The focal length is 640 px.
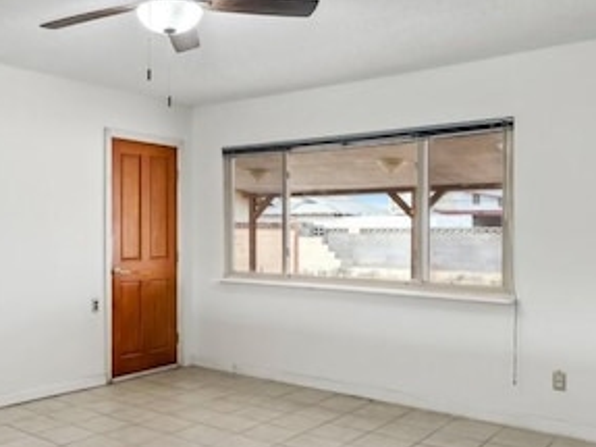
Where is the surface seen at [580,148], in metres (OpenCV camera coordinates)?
(1.68, -0.46, 4.36)

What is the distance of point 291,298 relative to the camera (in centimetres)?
544

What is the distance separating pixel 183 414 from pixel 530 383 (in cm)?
227

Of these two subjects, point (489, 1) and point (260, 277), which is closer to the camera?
point (489, 1)

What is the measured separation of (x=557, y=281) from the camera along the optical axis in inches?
175

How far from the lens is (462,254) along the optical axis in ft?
16.1

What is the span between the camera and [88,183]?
4.96 meters

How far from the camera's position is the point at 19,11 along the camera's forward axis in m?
3.23

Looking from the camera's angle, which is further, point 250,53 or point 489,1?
point 250,53

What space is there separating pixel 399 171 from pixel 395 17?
5.47ft

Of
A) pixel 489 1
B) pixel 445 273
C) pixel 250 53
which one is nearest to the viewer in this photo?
pixel 489 1

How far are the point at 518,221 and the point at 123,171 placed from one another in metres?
3.01

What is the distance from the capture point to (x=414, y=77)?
4.92 m

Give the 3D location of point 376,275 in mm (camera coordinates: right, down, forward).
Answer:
(579, 408, 5271)

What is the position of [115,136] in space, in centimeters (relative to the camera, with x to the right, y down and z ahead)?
(-154, -73, 519)

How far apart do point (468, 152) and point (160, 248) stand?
2.64 meters

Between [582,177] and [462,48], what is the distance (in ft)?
3.54

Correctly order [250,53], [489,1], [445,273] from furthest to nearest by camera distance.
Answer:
[445,273], [250,53], [489,1]

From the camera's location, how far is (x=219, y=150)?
19.2 feet

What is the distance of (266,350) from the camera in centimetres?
556

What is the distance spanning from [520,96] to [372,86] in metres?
1.04

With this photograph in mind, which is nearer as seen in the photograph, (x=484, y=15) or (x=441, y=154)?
(x=484, y=15)

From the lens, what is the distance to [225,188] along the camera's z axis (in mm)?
5864
